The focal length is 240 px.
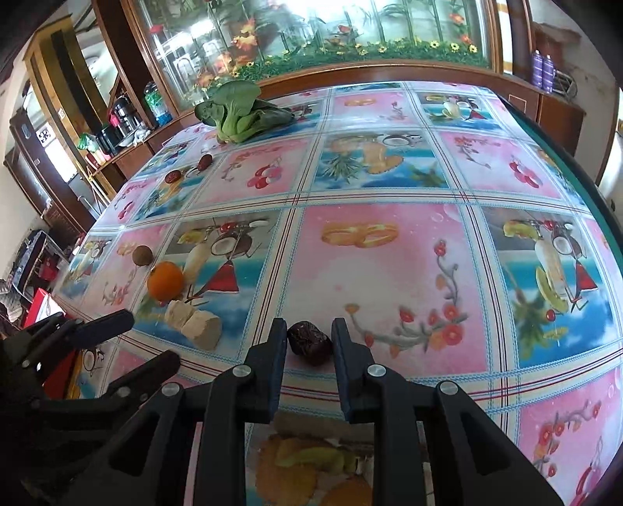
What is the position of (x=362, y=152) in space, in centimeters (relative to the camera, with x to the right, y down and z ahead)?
(5.7, -11.9, 23.4)

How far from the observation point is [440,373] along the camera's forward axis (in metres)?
0.099

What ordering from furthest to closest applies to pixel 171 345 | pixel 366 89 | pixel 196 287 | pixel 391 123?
pixel 366 89 → pixel 391 123 → pixel 196 287 → pixel 171 345

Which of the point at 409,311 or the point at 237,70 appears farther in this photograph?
the point at 237,70

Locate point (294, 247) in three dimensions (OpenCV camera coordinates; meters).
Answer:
(-0.010, -0.011, 0.173)

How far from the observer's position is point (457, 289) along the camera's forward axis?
0.123 m

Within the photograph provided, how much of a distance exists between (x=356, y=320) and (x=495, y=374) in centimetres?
8.7

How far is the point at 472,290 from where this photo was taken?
120 millimetres

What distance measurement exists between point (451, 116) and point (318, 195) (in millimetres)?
266

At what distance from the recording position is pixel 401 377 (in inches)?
2.83

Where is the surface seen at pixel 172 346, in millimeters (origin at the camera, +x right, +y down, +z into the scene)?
(-99, 61, 147)

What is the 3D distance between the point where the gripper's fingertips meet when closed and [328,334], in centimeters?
1.0

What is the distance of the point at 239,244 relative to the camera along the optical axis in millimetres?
190

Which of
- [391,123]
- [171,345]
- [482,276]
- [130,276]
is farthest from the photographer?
[391,123]

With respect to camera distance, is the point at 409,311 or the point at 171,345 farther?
the point at 171,345

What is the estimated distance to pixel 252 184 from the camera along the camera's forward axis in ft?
0.797

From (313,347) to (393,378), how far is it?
50 mm

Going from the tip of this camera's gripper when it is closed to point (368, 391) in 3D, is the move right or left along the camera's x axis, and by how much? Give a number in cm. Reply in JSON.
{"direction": "right", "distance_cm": 1.9}

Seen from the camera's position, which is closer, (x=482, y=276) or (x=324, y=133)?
(x=482, y=276)

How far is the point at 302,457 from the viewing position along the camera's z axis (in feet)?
0.295

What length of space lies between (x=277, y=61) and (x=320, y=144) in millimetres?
1080

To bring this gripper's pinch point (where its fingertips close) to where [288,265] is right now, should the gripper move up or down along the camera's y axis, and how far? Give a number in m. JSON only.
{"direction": "up", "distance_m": 0.035}

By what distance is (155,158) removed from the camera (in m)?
0.450

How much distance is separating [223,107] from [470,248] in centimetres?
37.1

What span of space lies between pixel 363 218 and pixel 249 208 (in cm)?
10.7

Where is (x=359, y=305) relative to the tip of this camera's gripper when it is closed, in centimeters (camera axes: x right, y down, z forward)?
(2.8, -1.2, 0.6)

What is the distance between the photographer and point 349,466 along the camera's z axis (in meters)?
0.083
